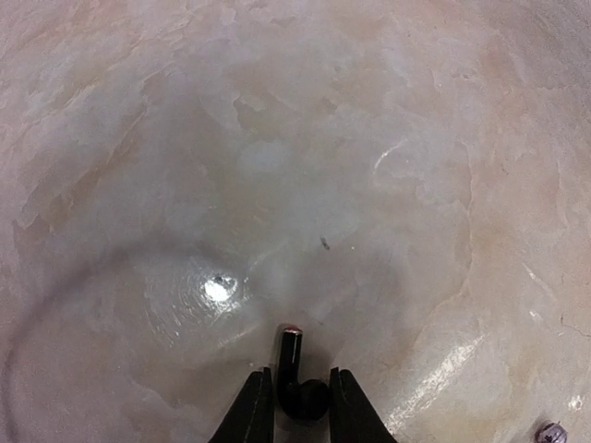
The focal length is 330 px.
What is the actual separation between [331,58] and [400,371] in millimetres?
127

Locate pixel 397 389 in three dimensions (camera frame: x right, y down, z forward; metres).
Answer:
(0.035, 0.058, 0.099)

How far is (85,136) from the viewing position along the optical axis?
115 mm

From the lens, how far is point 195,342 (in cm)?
9.9

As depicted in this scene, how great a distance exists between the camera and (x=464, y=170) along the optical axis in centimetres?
12.0

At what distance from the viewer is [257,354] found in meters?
0.100

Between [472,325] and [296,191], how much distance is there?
8.2cm

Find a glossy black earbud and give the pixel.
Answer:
(306,401)

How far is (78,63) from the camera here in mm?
124

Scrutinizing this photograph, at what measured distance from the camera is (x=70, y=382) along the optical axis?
9.2 centimetres

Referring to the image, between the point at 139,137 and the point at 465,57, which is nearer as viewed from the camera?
the point at 139,137

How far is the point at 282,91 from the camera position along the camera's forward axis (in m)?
0.123

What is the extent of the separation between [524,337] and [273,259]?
106 mm

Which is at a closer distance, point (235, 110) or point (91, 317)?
point (91, 317)

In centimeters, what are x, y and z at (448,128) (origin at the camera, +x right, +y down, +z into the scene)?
(6.4, -3.9, 12.4)

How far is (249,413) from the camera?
69 millimetres

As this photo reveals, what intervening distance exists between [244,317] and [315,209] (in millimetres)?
43

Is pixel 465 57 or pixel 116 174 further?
pixel 465 57
